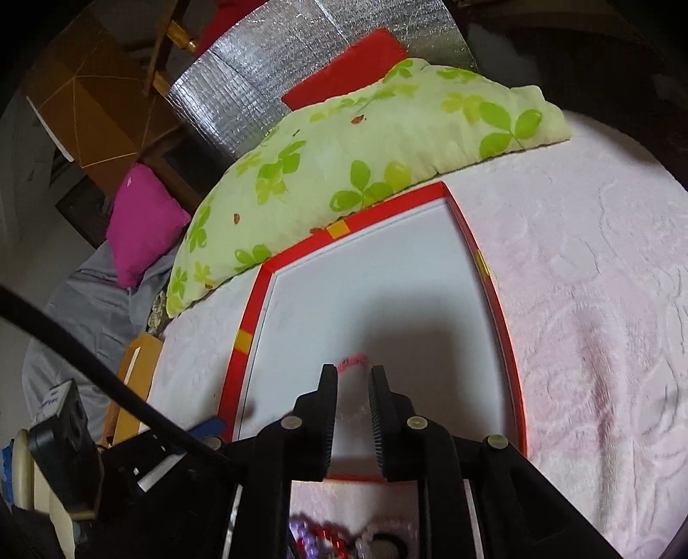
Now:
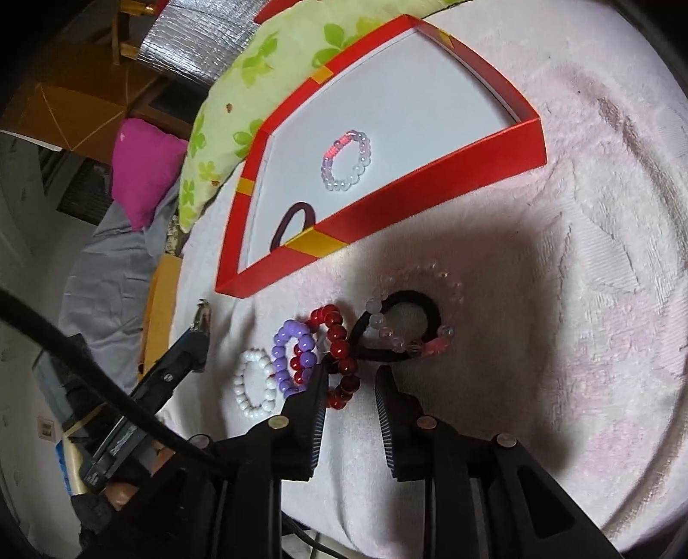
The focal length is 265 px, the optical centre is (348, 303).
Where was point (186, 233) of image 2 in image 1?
[170, 318]
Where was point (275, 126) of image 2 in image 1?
[280, 266]
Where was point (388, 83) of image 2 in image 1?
[409, 292]
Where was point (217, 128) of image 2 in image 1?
[220, 233]
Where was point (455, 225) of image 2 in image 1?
hidden
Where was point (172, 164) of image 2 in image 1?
[169, 234]
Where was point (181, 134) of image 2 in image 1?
[185, 204]
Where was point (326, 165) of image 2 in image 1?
hidden
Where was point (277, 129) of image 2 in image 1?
[282, 269]
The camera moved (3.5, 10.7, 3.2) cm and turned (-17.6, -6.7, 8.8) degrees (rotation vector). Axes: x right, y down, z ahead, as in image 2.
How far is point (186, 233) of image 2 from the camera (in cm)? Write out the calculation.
Same point in image 1: (170, 318)
Lens distortion: too large to triangulate
Estimated depth ~ 61.4 cm
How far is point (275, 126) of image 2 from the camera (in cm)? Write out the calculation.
Same point in image 1: (280, 266)
Lens distortion: too large to triangulate
Estimated depth ~ 30.8 cm
